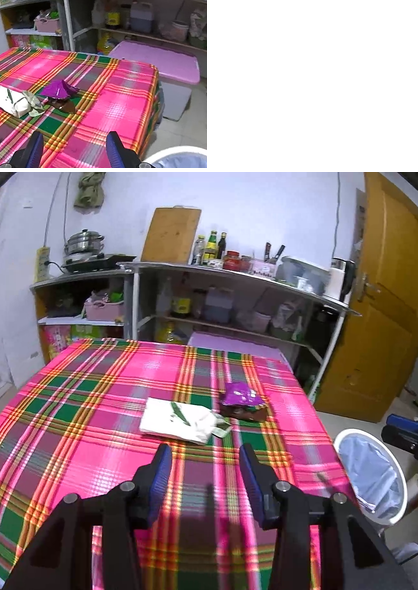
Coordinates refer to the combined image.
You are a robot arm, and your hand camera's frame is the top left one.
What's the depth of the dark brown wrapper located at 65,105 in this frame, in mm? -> 302 mm.
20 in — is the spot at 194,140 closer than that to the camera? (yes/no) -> No.
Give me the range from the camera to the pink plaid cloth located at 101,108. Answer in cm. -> 31.8 cm.
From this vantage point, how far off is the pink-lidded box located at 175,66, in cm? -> 84.8 cm.
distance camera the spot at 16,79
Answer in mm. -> 414 mm.
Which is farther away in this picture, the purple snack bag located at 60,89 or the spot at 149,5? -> The spot at 149,5.
